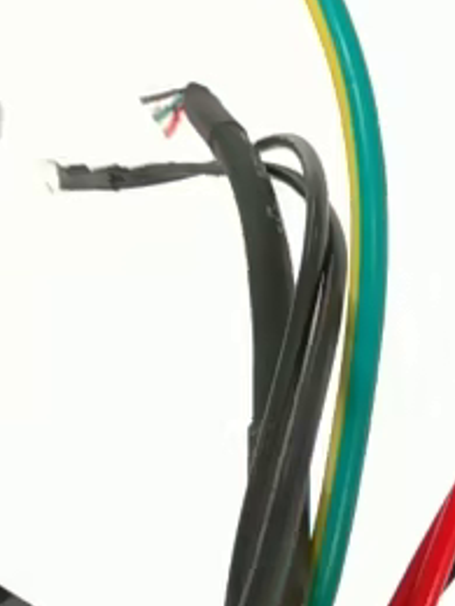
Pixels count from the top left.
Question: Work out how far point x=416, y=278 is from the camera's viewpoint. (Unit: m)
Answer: 0.361 meters

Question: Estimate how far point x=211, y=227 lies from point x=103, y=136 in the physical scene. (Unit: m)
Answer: 0.069 meters

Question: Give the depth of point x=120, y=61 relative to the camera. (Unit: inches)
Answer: 17.3 inches

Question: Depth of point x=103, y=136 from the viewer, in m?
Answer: 0.455 meters

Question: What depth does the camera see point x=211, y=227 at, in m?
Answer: 0.443 meters

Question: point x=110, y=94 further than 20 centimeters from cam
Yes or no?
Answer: yes

